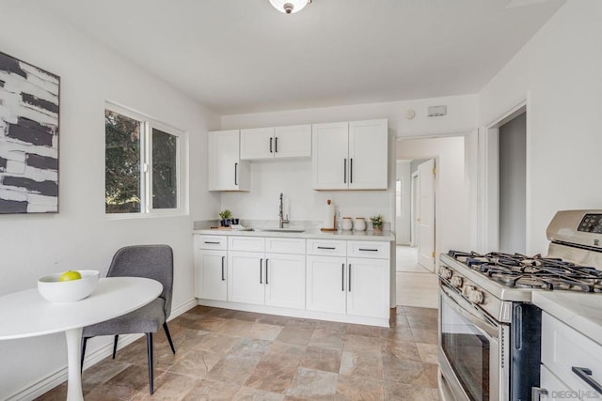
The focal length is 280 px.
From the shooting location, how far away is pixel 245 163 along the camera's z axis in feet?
11.7

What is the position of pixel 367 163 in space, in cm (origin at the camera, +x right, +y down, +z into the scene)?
(72, -40, 304)

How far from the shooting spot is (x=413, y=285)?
4168 mm

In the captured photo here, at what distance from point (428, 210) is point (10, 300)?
17.9ft

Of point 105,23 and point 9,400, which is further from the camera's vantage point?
point 105,23

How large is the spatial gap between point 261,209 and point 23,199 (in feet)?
7.76

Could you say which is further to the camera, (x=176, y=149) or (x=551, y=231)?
(x=176, y=149)

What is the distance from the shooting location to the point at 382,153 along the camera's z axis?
9.81 ft

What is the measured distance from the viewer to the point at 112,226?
2260 mm

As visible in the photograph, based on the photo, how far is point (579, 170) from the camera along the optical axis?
155 cm

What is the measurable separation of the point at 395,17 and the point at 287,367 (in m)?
2.56

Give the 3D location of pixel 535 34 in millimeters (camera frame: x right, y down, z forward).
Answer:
(1671, -1186, 1984)

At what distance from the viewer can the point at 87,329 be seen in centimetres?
176

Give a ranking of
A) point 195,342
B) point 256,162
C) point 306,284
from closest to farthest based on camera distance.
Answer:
point 195,342 → point 306,284 → point 256,162

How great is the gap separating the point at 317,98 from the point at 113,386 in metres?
3.10

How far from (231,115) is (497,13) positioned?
9.84 feet

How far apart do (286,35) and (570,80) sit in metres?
1.79

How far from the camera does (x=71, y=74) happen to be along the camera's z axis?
77.0 inches

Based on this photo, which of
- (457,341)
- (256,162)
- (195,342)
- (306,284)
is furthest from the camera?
(256,162)

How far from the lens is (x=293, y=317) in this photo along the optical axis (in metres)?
2.99

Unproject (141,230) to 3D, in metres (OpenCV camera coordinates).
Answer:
(-1.45, 0.27, 2.54)

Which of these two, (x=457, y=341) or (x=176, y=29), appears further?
(x=176, y=29)

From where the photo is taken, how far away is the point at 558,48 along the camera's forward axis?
5.73 feet
